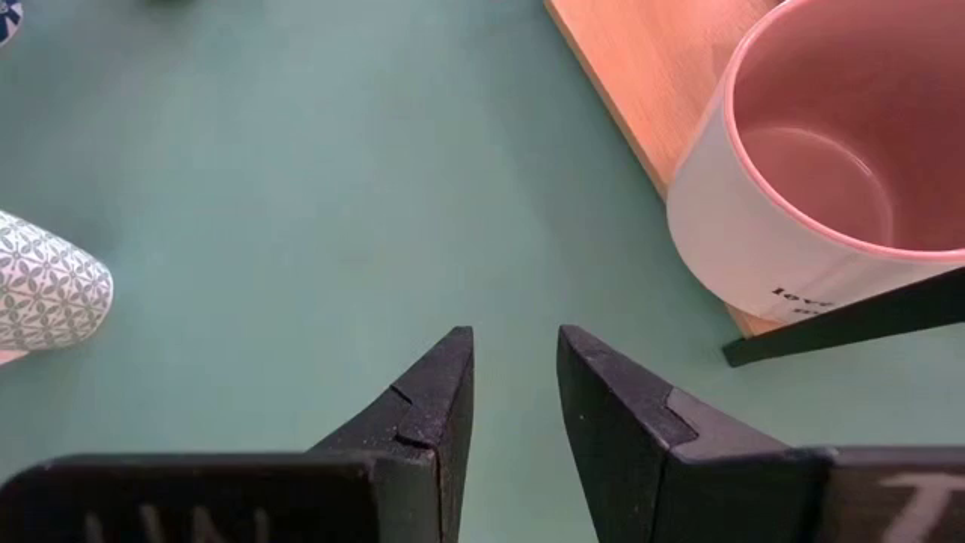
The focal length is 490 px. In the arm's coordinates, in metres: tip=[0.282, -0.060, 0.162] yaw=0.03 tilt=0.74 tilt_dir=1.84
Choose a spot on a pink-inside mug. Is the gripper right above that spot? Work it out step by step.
Pink-inside mug: at (830, 180)
Where the gripper would land: (566, 414)
Gap right in the image ≈ 0.124 m
Gap up in the image ≈ 0.093 m
Image right, in the arm's axes = (cos(yaw), sin(yaw)) = (cos(0.03), sin(0.03)) = (1.000, 0.030)
Image up, in the arm's axes = (-sin(yaw), cos(yaw)) = (-0.030, 1.000)
Move = gap right × image right + gap up × image up = 0.124 × (1.000, 0.030) + 0.093 × (-0.030, 1.000) = (0.121, 0.097) m
New position = tip + move = (0.282, -0.060) + (0.121, 0.097) = (0.403, 0.037) m
Length of the move = √(0.121² + 0.097²) = 0.155 m
Lined up (within 0.02 m)? 0.155 ≥ 0.02, so no
